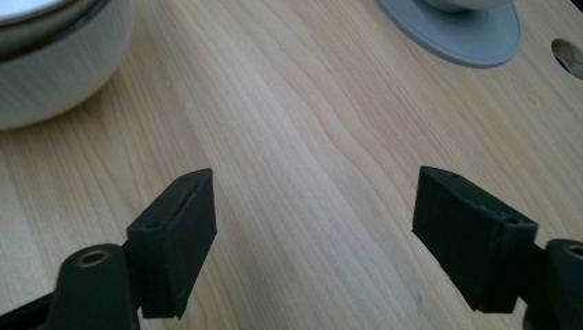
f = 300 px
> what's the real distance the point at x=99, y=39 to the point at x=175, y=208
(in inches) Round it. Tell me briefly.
Estimated: 3 in.
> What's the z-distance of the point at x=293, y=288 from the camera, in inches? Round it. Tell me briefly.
Somewhere near 6 in.
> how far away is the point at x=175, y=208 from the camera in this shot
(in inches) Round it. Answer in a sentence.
I'd say 3 in.
